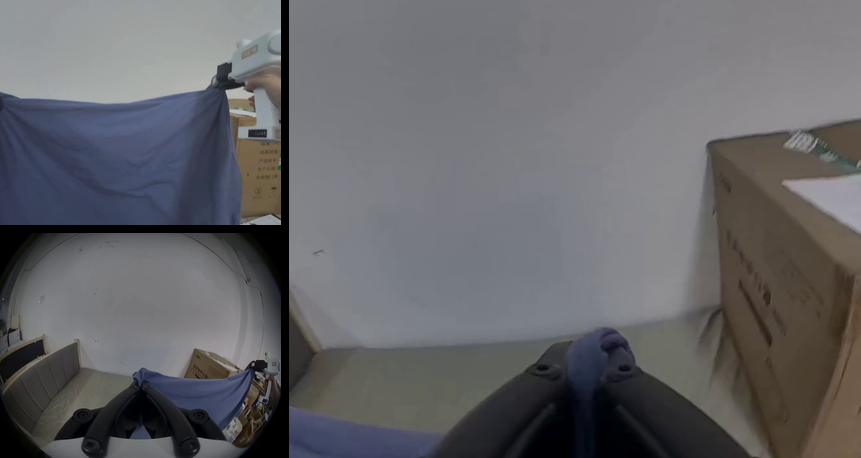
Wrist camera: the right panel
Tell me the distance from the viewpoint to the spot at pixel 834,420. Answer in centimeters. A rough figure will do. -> 42 cm
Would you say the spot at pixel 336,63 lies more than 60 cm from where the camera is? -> yes
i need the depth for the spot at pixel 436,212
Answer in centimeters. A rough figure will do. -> 98 cm
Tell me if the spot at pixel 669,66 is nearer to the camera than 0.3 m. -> no
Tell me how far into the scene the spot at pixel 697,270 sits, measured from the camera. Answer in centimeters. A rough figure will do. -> 102 cm
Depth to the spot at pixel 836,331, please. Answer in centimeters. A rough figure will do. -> 37 cm
